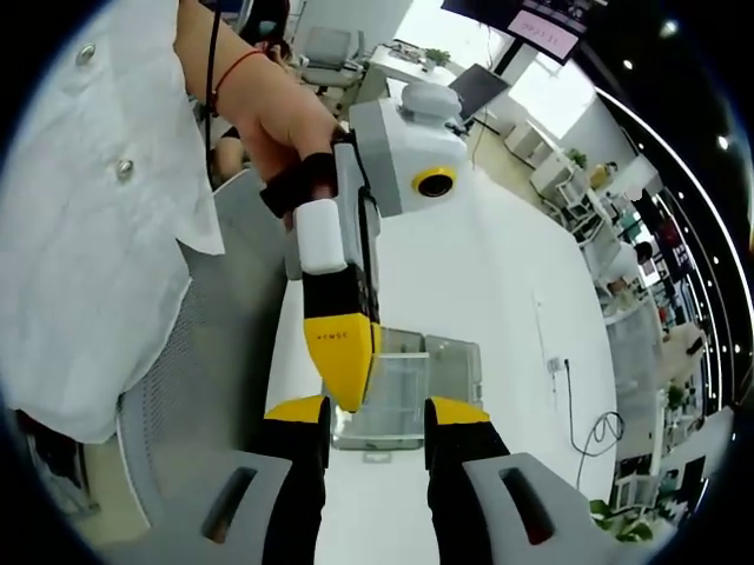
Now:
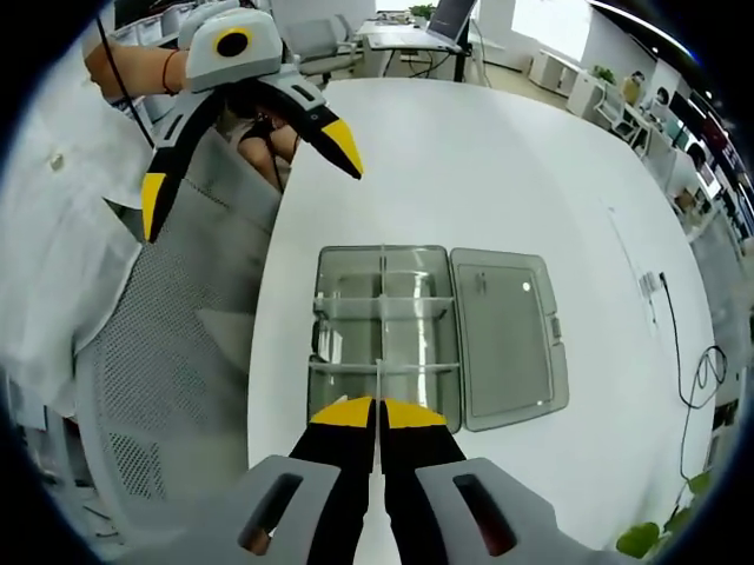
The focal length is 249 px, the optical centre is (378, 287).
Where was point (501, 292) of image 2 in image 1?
[448, 365]
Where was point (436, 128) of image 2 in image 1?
[425, 214]
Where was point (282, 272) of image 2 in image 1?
[298, 321]
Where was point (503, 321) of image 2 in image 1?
[447, 384]
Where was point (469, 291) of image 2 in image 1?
[431, 363]
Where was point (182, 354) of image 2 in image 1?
[217, 383]
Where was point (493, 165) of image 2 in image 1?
[460, 260]
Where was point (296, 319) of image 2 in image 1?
[309, 362]
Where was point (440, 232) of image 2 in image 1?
[414, 314]
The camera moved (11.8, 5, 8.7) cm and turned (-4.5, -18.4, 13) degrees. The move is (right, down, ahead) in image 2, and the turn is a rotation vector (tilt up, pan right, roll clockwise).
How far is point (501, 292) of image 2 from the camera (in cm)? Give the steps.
Match in image 1: (448, 365)
Lens distortion: too large to triangulate
Depth by eye: about 22.4 cm
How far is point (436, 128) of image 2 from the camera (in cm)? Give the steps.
Match in image 1: (425, 214)
Lens distortion: too large to triangulate
Depth by eye: about 38.6 cm
